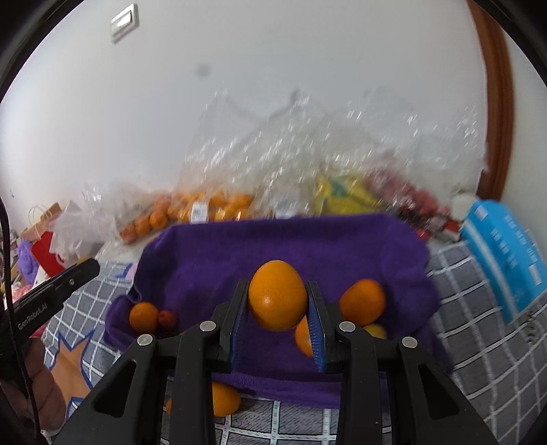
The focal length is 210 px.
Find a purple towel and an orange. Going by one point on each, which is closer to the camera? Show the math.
Purple towel: at (190, 271), depth ≈ 28.0 cm
Orange: at (278, 297), depth ≈ 9.8 cm
Comparison: 9.8 < 28.0
Closer: orange
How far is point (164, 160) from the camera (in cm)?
40.4
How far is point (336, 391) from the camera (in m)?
0.113
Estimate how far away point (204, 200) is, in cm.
36.4
